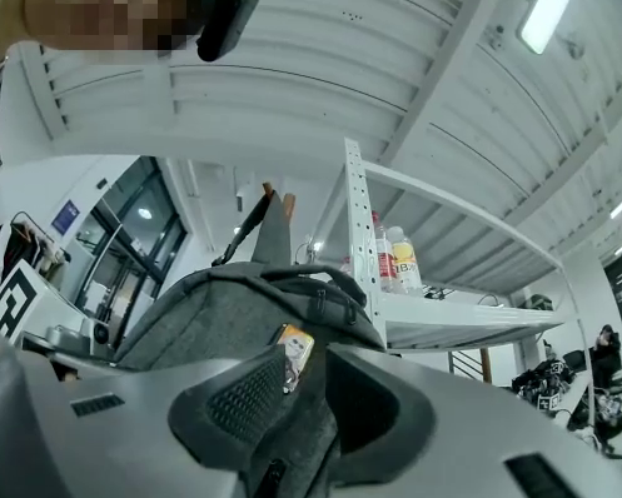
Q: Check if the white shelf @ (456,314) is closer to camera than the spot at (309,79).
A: yes
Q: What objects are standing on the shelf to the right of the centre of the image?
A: Plastic bottles
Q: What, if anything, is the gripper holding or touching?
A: The gripper does not appear to be holding anything, although a small orange and white item is visible just beyond its jaws.
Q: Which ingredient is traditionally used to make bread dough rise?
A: Yeast
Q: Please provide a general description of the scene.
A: The photograph shows an indoor space with a high white ceiling, seen from a low angle through a wide-angle lens. A dark grey bag stands in front of the camera, with a white metal rack beside it. Clothes hang on the far left, and large dark-framed glass panels can be seen behind them.
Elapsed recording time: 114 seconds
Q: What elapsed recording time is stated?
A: The stated elapsed recording time is 114 seconds.
